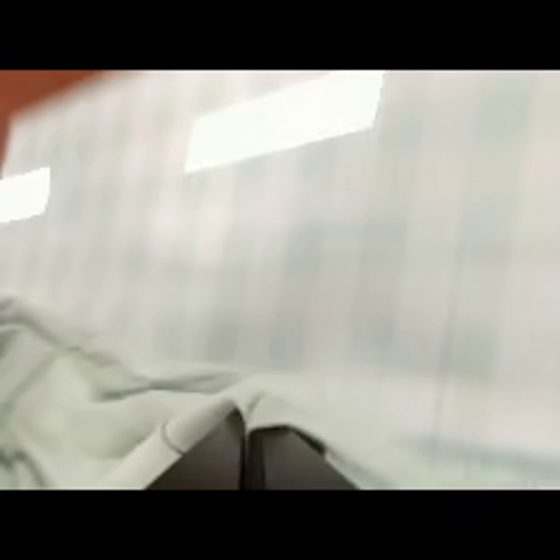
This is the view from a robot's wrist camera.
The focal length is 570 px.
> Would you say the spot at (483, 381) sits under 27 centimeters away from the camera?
No
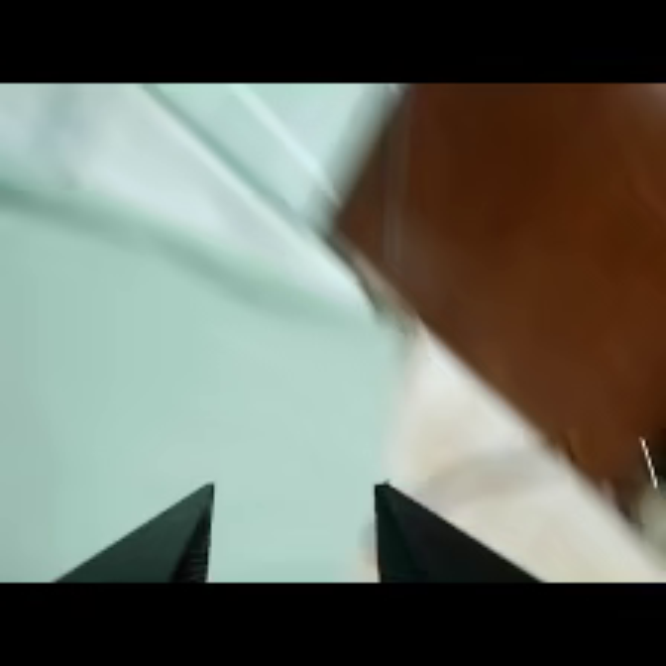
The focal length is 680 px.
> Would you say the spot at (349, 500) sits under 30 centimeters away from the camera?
No
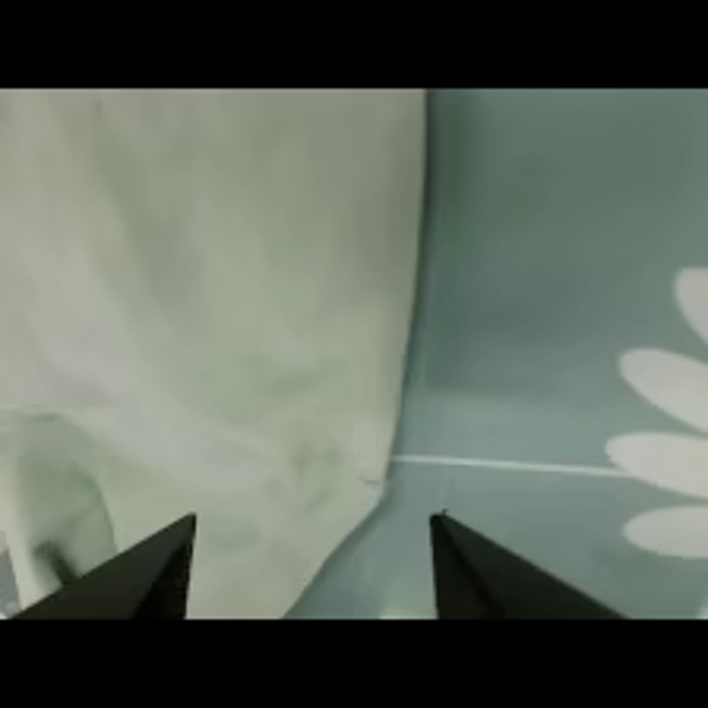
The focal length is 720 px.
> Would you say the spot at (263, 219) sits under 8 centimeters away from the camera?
No
